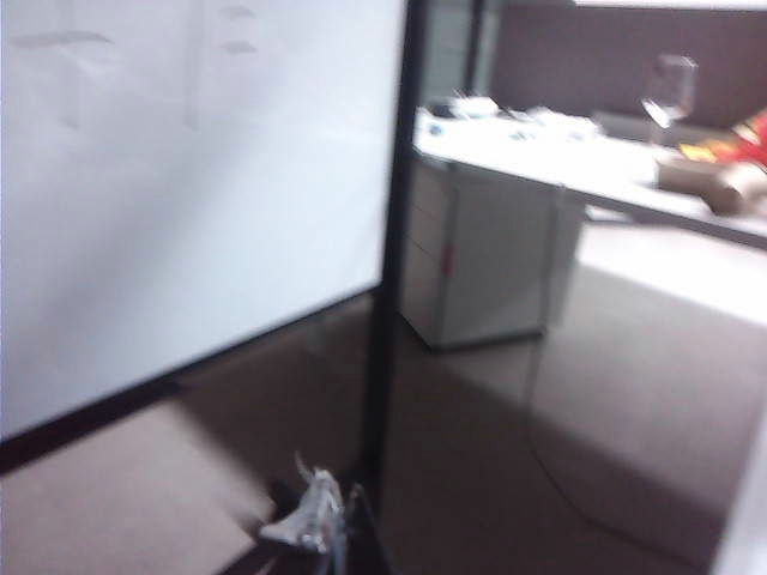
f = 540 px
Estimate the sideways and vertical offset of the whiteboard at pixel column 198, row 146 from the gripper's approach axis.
left: 16.5 centimetres, then down: 4.3 centimetres
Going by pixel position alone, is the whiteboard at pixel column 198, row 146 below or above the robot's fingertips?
above
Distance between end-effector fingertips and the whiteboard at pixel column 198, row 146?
44.4 centimetres
